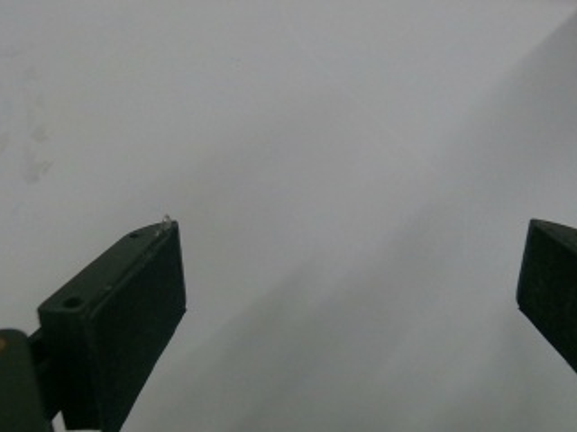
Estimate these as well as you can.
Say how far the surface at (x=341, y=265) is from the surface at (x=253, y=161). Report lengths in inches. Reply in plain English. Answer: Approximately 2.4 inches.
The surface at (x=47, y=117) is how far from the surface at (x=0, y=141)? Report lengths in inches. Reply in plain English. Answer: Looks like 0.9 inches.
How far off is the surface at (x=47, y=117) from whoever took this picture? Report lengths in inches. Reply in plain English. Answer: I'd say 7.6 inches.
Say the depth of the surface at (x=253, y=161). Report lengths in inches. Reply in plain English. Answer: 6.6 inches.
